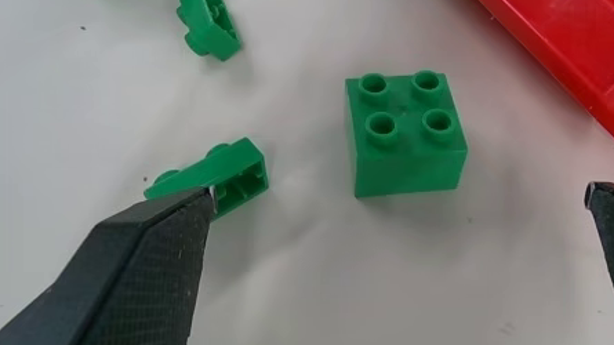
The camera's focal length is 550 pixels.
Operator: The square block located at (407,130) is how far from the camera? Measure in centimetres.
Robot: Looks like 15.3 centimetres.
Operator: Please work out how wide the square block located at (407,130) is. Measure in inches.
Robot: Roughly 1.2 inches.
